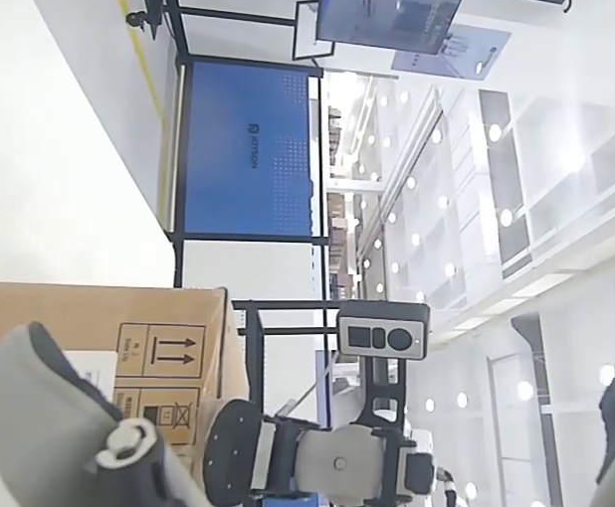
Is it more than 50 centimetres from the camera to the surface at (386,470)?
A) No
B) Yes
A) No
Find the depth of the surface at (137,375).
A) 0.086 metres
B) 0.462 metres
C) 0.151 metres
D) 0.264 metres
D) 0.264 metres
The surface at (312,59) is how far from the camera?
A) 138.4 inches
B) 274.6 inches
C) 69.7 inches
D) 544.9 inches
A) 138.4 inches
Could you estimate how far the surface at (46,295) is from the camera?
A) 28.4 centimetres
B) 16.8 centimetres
A) 28.4 centimetres
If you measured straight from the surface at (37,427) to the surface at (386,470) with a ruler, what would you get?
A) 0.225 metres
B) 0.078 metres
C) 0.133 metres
A) 0.225 metres
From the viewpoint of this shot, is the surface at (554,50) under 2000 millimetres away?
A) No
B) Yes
A) No
